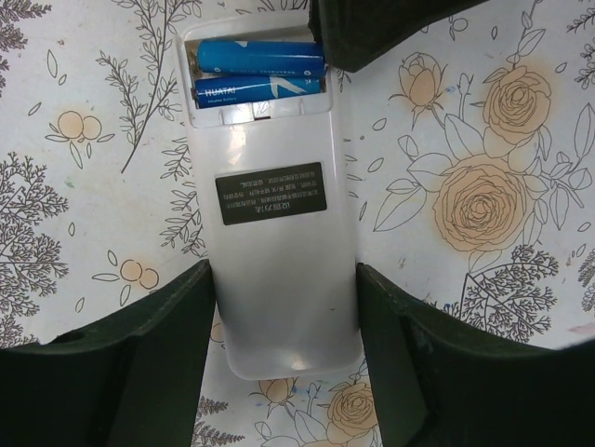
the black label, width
16mm
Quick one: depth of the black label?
127mm
